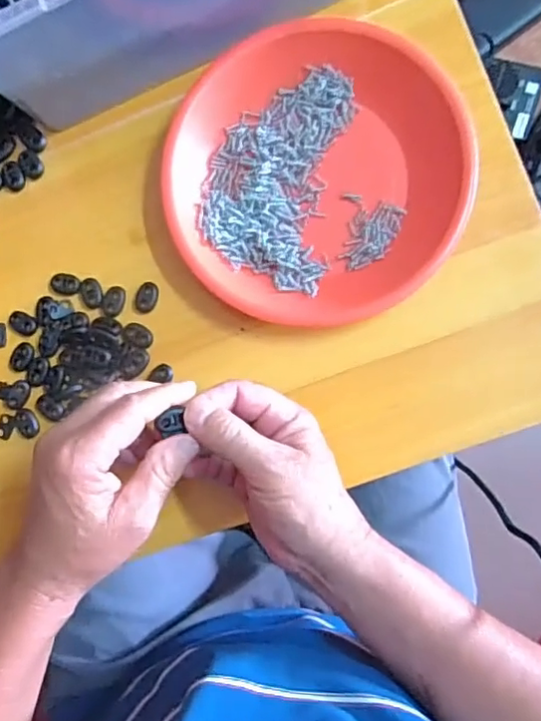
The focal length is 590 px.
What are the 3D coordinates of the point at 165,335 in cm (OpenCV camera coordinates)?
(-7.5, -1.7, 41.4)

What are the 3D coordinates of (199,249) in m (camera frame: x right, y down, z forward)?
(-0.049, -0.073, 0.401)

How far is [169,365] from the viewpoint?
16.23 inches

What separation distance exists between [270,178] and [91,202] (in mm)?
129

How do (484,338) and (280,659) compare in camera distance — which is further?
(484,338)

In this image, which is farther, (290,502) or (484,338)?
(484,338)

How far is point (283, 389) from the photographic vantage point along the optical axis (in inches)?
16.21

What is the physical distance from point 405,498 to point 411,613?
0.177m

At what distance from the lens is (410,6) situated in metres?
0.447

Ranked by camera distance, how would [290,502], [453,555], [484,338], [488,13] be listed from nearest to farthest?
[290,502]
[484,338]
[453,555]
[488,13]

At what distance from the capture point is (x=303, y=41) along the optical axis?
0.410 m

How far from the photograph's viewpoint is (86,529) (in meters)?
0.306

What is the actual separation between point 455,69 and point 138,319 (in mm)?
274

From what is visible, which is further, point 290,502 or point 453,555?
point 453,555

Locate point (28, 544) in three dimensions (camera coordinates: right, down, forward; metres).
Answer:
(-0.138, 0.105, 0.316)

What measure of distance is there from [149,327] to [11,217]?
0.440 ft

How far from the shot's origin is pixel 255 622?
42.9 cm

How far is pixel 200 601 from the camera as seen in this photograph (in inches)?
18.59

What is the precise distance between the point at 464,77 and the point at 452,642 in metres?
0.360

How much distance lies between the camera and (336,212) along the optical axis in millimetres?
421

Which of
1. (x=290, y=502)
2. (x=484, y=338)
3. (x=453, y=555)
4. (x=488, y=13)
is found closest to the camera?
(x=290, y=502)

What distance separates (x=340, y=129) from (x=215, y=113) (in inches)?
3.35

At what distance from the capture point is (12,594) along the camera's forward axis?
0.313m
